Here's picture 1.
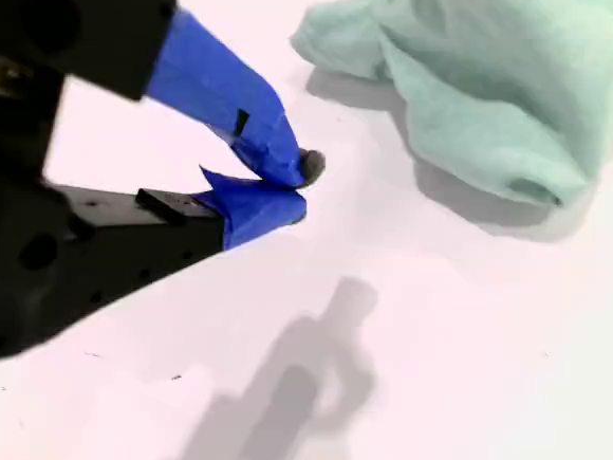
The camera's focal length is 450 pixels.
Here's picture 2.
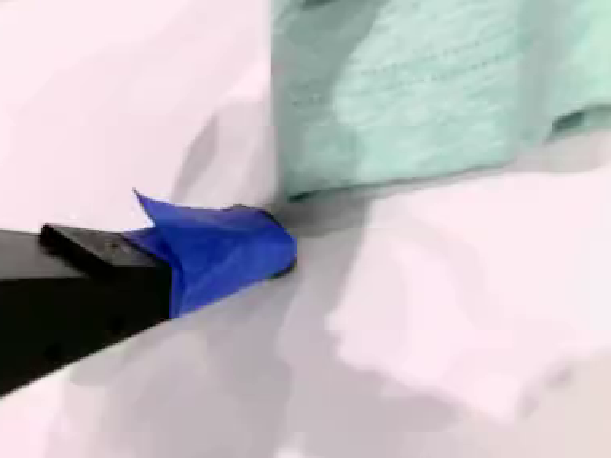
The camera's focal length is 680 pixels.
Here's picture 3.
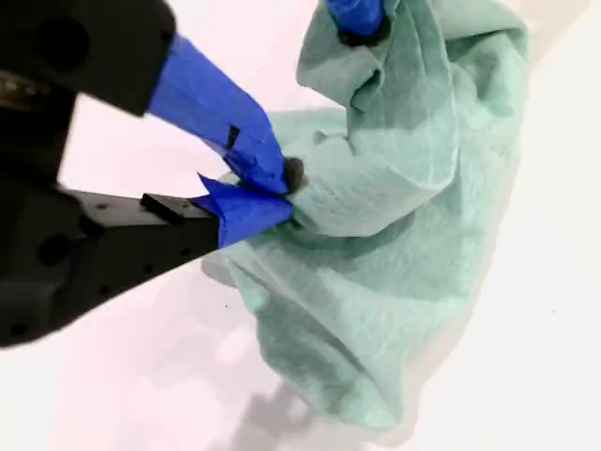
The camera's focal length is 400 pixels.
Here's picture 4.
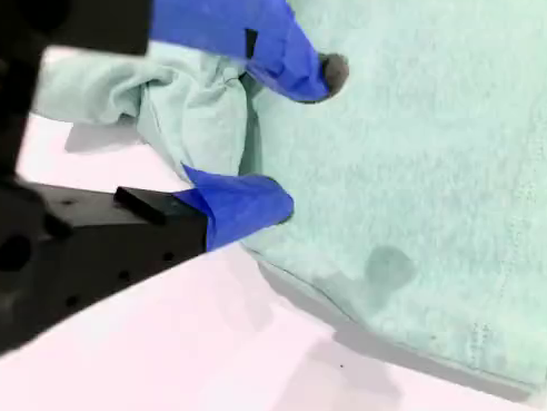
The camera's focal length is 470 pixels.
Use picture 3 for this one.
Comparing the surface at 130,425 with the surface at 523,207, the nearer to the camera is the surface at 523,207.
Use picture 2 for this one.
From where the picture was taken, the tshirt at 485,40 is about 7.9 cm away.
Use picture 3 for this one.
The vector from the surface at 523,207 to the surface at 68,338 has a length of 26.9 cm.
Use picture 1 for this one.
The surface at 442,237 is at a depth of 13.8 cm.
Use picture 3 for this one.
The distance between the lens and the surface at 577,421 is 11.6 cm.
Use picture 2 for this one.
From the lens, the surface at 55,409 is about 14.0 cm away.
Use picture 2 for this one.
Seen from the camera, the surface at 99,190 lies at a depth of 13.3 cm.
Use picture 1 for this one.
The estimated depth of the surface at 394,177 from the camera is 15.8 cm.
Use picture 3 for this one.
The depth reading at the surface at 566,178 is 13.1 cm.
